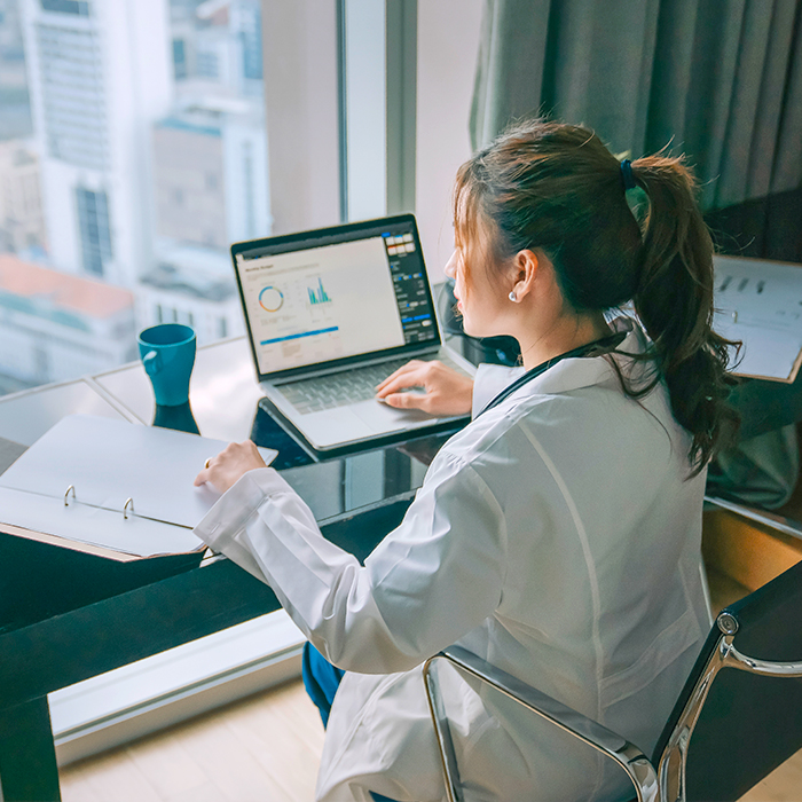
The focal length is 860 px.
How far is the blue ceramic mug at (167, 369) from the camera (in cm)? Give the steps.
Endpoints: (169, 323), (169, 406)
Real size ≈ 12.6 cm
Size in pixels = 406 - 323 = 83 px
Distance = focal length * real size / size in pixels = 860 * 12.6 / 83 = 130.6 cm
